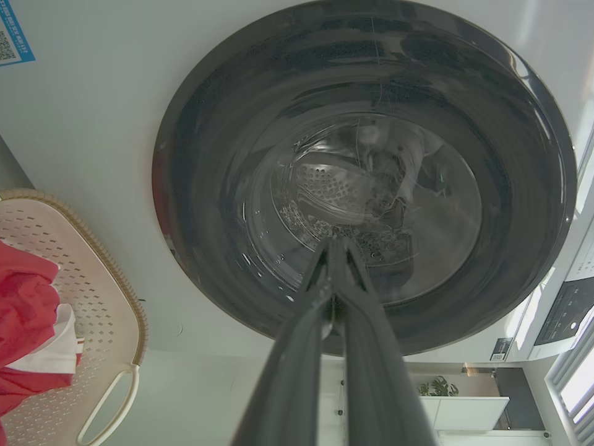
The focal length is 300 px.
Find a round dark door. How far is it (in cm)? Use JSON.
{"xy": [213, 155], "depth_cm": 32.3}
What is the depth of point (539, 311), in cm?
47.1
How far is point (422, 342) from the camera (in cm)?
47.5
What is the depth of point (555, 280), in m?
0.430
